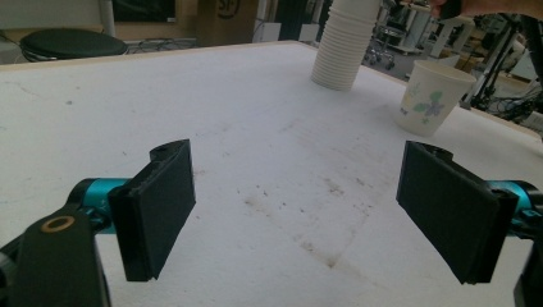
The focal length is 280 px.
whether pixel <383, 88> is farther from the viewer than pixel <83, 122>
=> yes
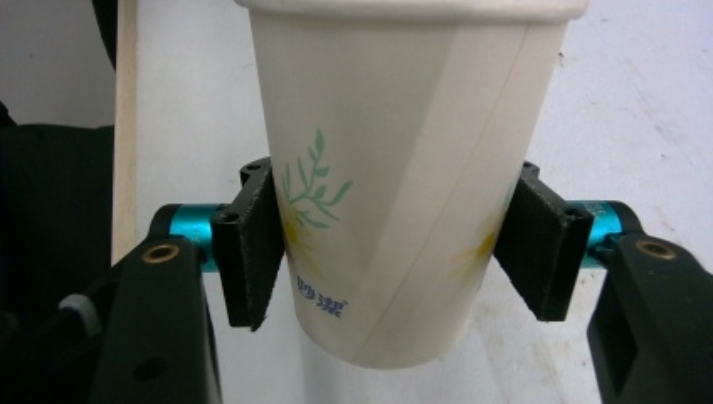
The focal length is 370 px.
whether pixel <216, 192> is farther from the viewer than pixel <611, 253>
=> yes
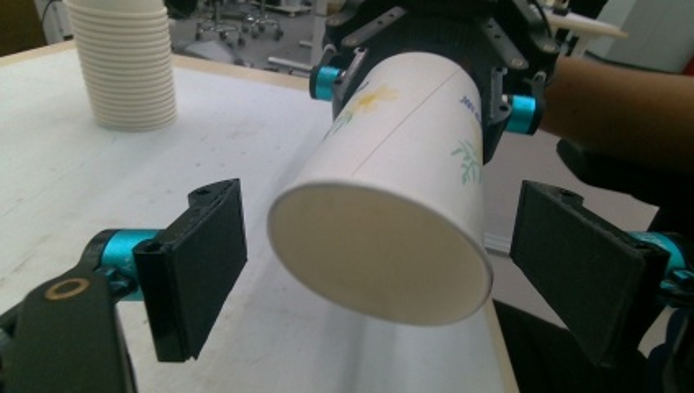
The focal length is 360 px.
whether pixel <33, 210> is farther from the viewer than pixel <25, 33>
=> no
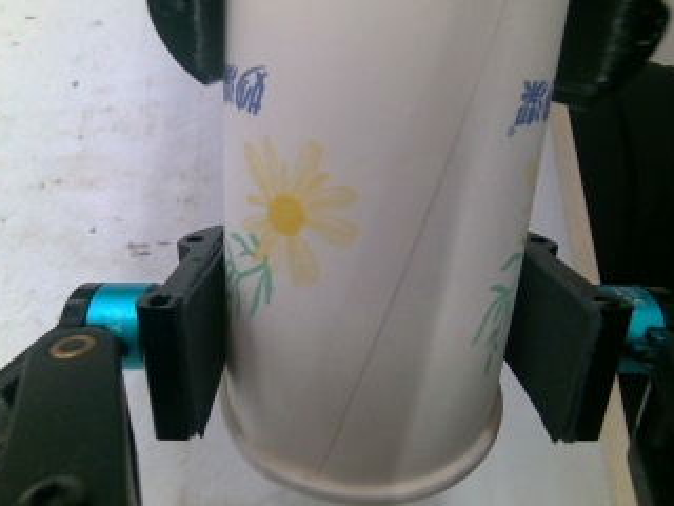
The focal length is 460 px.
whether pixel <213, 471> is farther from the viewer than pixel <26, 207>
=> no
